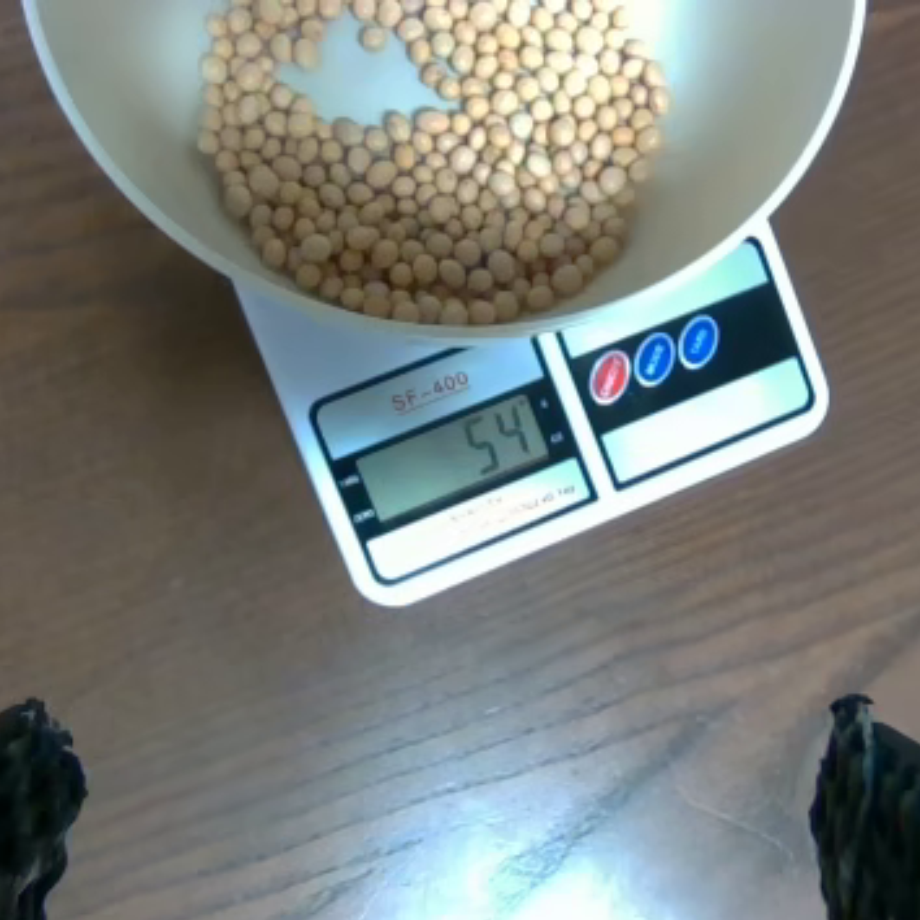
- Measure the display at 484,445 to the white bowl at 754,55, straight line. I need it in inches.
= 5.0
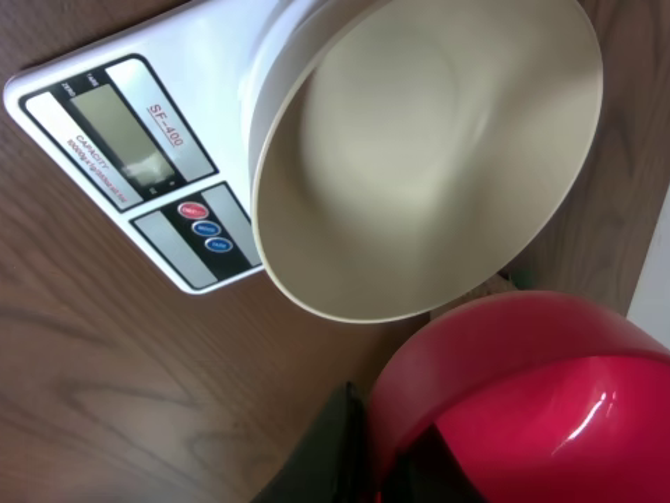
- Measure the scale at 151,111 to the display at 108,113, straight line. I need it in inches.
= 0.7
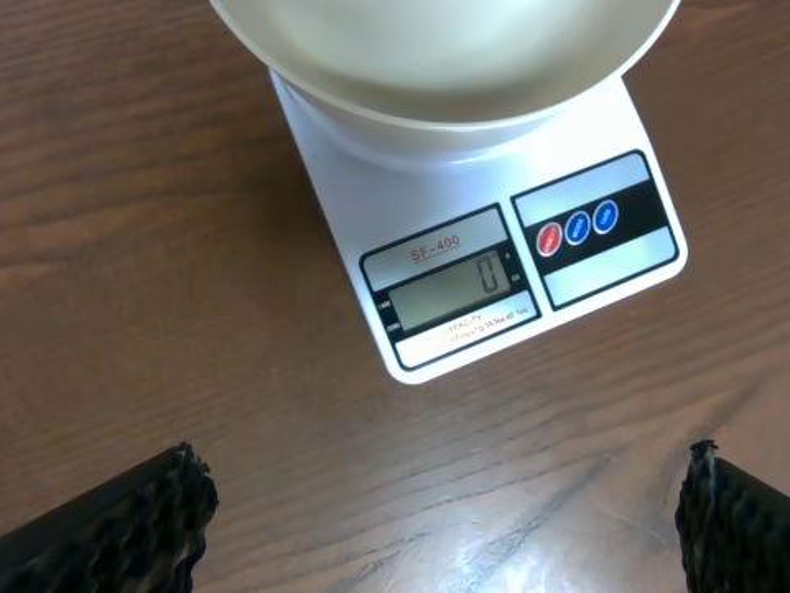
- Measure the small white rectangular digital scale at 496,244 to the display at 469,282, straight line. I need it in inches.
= 0.8
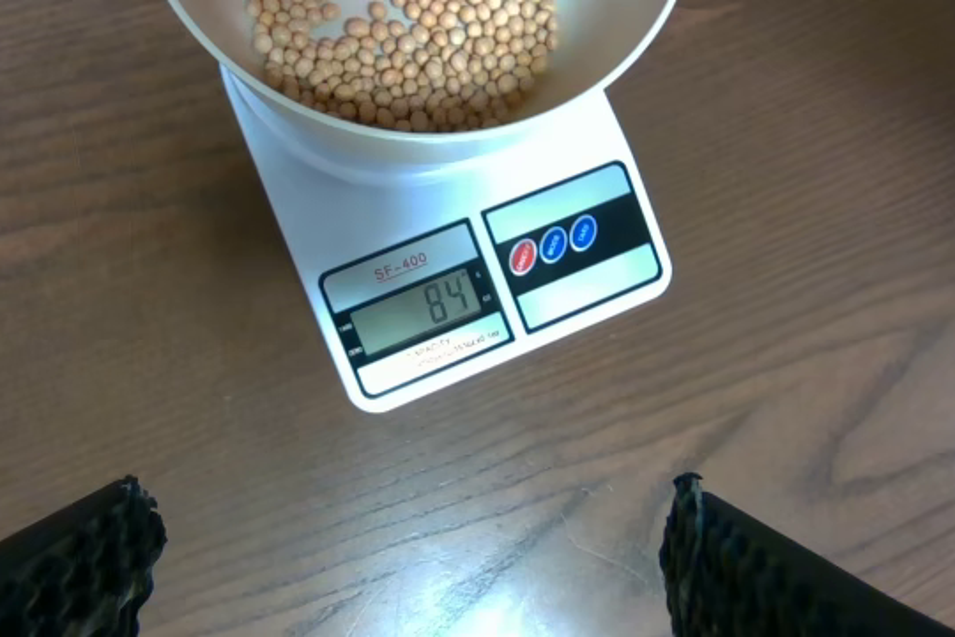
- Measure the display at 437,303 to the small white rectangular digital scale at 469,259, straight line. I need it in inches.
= 0.9
